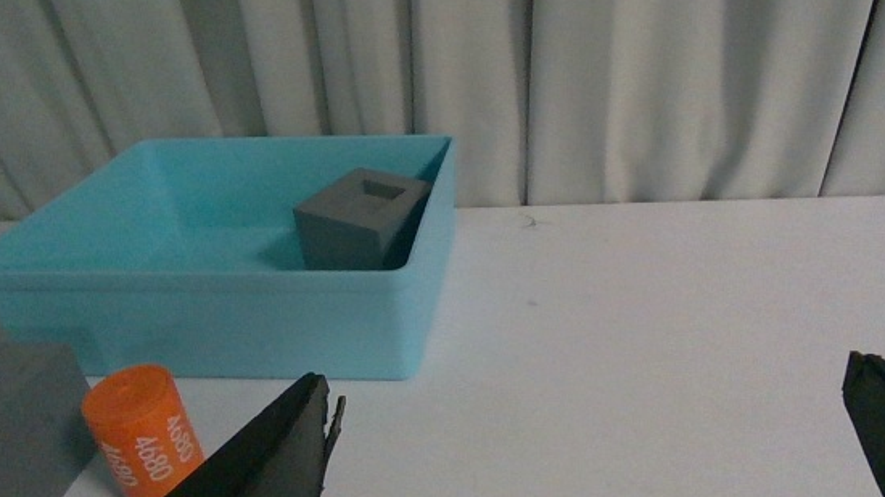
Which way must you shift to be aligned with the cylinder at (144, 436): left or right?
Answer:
left
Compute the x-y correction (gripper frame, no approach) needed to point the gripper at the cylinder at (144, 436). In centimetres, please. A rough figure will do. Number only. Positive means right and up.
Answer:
(-21, -20)
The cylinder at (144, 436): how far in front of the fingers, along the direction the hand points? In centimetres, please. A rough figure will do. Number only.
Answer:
17
